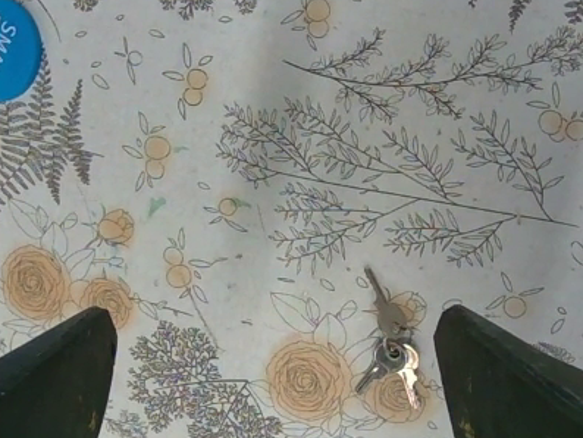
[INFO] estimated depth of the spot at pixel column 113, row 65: 29.4 centimetres
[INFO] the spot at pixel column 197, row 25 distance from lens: 28.3 centimetres
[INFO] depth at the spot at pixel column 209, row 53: 28.3 centimetres
